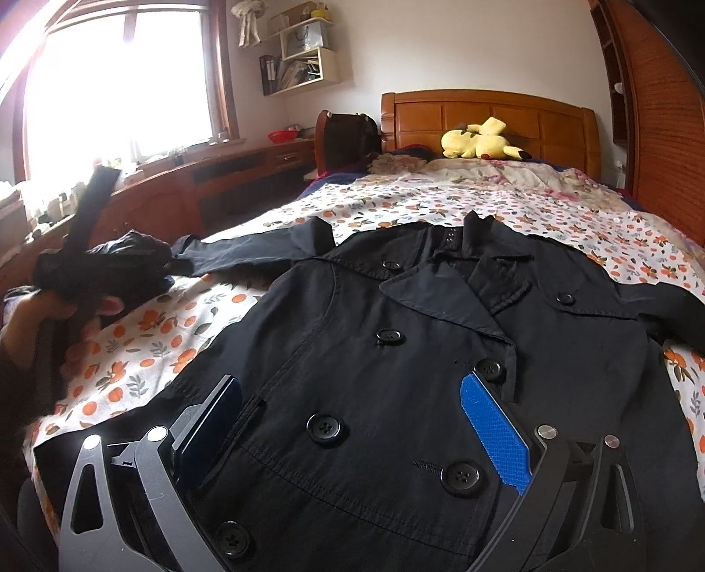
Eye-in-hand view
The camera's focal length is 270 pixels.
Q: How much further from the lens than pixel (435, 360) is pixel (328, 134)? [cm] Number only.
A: 87.9
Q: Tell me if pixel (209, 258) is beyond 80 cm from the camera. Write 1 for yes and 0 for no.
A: 0
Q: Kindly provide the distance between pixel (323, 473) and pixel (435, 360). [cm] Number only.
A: 12.4
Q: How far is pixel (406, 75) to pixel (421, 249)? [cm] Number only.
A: 182.2
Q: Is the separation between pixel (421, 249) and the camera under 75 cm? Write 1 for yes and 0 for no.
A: 1
